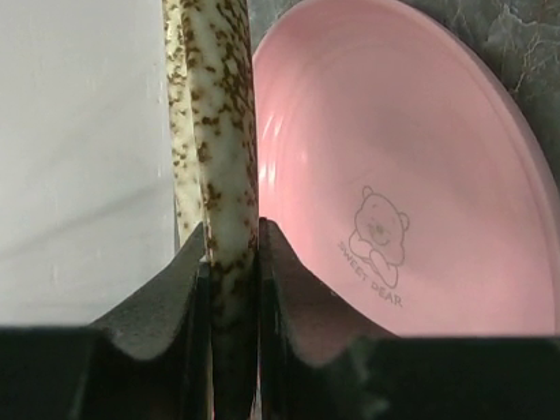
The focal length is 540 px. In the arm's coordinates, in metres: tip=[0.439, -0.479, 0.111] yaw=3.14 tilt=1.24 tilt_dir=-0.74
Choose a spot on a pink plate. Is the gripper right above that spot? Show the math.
Pink plate: at (408, 187)
Going straight down, the gripper lands at: (463, 196)
Error right in the image ≈ -0.027 m
Error up in the image ≈ -0.002 m
Image right, in the arm's axes = (cos(yaw), sin(yaw)) = (cos(3.14), sin(3.14)) = (-1.000, 0.002)
Image up, in the arm's axes = (-sin(yaw), cos(yaw)) = (-0.002, -1.000)
Move = error right * image right + error up * image up = -0.027 * (-1.000, 0.002) + (-0.002) * (-0.002, -1.000) = (0.027, 0.002) m
Target = tip + move = (0.439, -0.479) + (0.027, 0.002) = (0.466, -0.477) m
Length of the move = sqrt(0.027^2 + 0.002^2) = 0.027 m
Lined up (within 0.02 m)? 0.027 >= 0.02, so no
